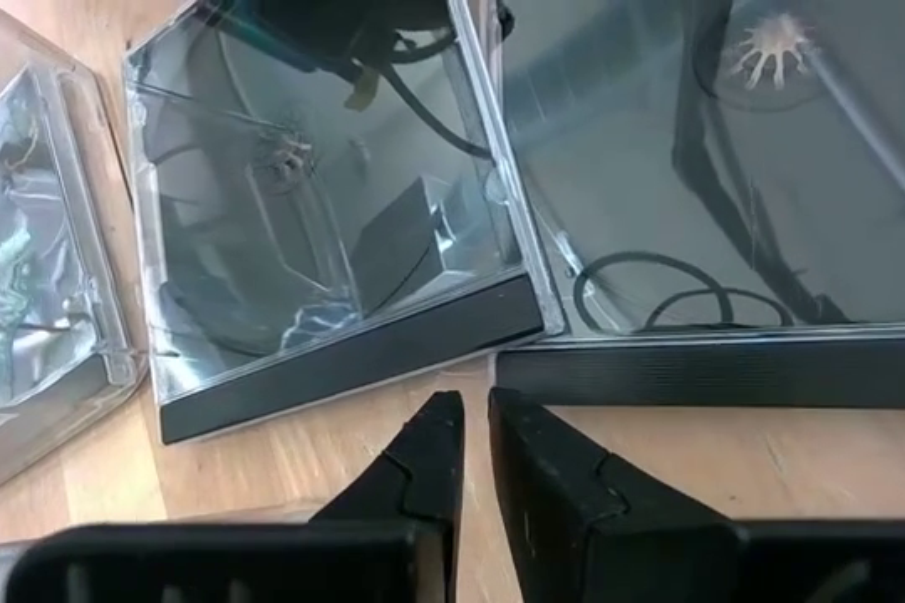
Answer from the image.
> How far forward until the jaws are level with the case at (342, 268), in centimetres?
5.2 centimetres
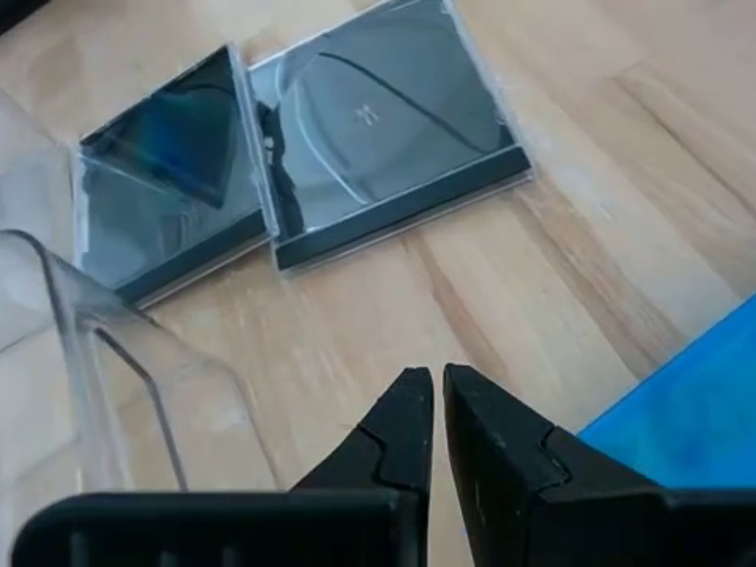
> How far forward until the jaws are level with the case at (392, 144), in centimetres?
16.7 centimetres
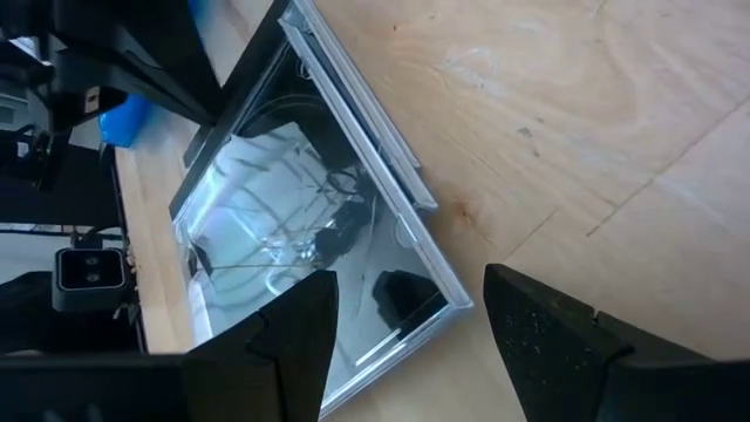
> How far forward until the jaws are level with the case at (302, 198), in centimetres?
5.9 centimetres
